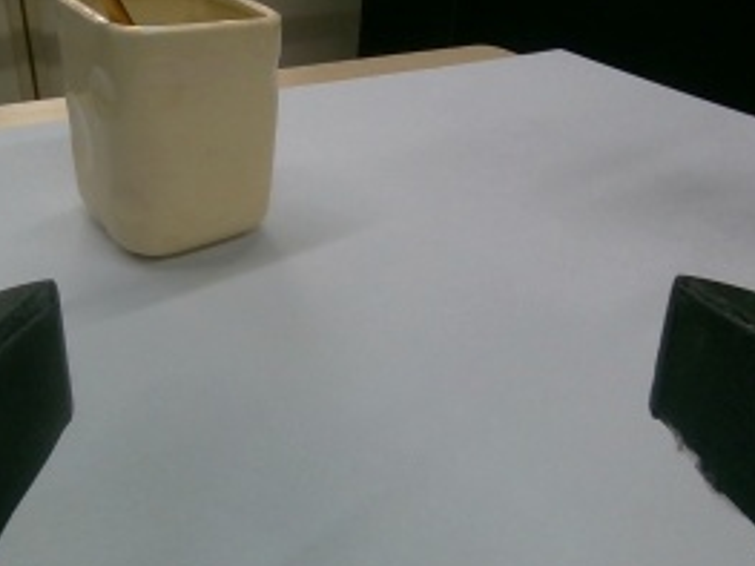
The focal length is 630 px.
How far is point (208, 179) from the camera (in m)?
0.29
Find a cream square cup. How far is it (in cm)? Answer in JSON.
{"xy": [173, 76], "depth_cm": 25.0}
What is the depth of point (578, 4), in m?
1.25
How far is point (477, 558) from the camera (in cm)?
18.9
